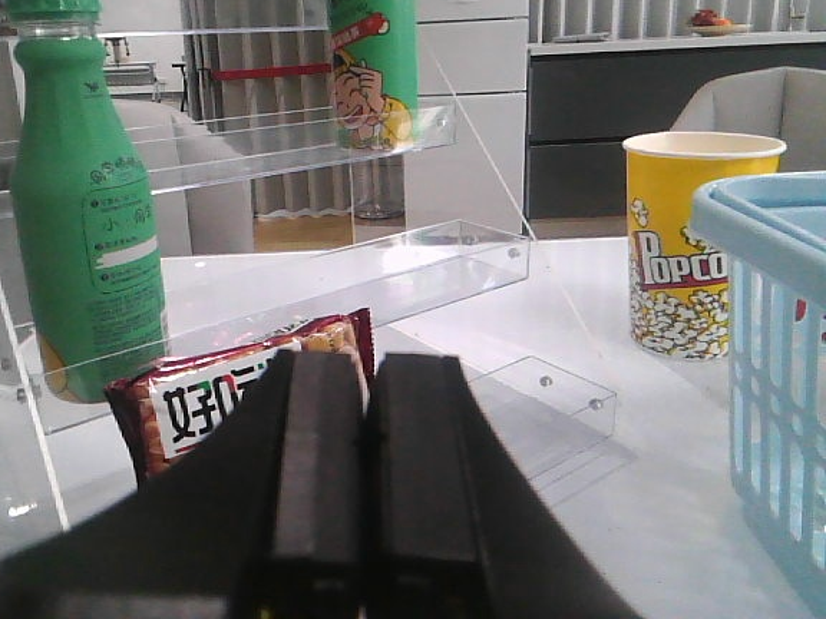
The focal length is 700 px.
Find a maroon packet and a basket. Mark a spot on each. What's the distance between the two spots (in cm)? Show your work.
Maroon packet: pixel (168, 407), depth: about 32.9 cm
Basket: pixel (763, 218), depth: about 32.2 cm
Difference in the image plane: about 28.7 cm
Depth difference = 32.9 - 32.2 = 0.7 cm
Total distance = sqrt(difference in the image plane^2 + depth difference^2) = sqrt(28.7^2 + 0.7^2) = 28.7 cm
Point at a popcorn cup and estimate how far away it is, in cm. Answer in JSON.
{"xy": [677, 275], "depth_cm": 57.6}
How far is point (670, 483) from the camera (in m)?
0.441
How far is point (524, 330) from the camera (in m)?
0.676
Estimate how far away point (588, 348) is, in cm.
63.1
